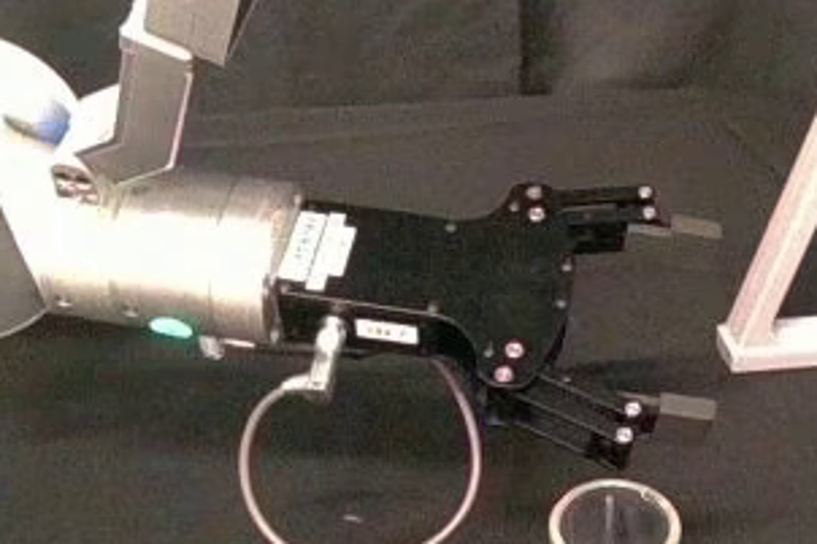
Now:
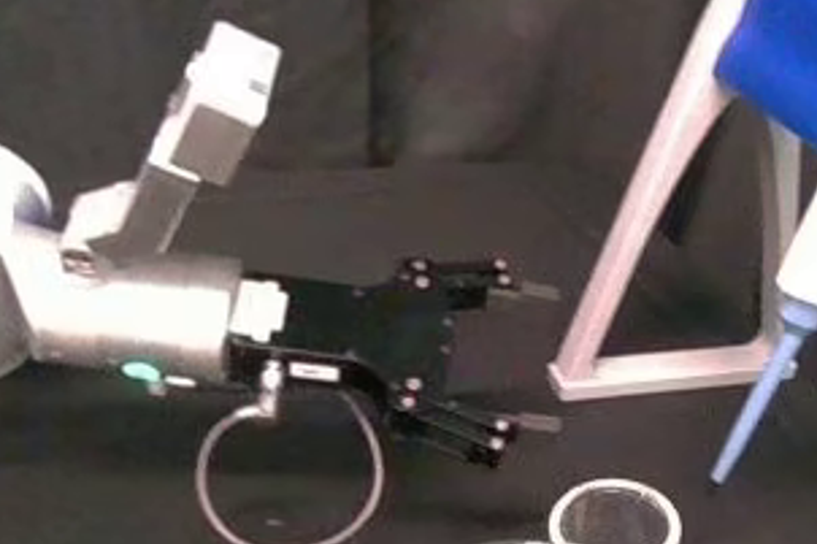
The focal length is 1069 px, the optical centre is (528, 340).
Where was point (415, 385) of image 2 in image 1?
[515, 352]
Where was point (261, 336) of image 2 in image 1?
[316, 284]
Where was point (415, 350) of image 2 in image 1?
[519, 305]
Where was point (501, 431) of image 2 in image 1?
[631, 418]
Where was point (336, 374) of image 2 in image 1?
[414, 336]
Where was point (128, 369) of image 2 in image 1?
[156, 325]
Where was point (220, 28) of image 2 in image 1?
out of view
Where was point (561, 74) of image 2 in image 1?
out of view
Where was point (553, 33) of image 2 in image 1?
out of view
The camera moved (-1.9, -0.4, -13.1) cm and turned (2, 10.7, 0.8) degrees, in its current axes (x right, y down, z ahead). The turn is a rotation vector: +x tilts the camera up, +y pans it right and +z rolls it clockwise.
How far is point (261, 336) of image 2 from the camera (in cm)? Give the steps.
Match in image 1: (316, 284)
Lens distortion: small
With the camera's turn undone = (316, 284) rotated by (-2, -10.7, -0.8) degrees = (98, 324)
Disparity in x = 98 - 261 = -163 px
Pixels from centre = 98 - 528 = -430 px
Depth = (focal length * move right - pixels from centre * move ahead) / disparity = (1069 * (-1.9) - (-430) * (-13.1)) / (-163) = (-2031.1 - 5633) / (-163) = -7664.1 / (-163) = 47.0 cm
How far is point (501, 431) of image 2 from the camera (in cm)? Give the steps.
Match in image 1: (631, 418)
Lens distortion: small
With the camera's turn undone = (631, 418) rotated by (-2, -10.7, -0.8) degrees = (432, 456)
Disparity in x = 432 - 501 = -69 px
Pixels from centre = 432 - 528 = -96 px
Depth = (focal length * move right - pixels from centre * move ahead) / disparity = (1069 * (-1.9) - (-96) * (-13.1)) / (-69) = (-2031.1 - 1257.6) / (-69) = -3288.7 / (-69) = 47.7 cm
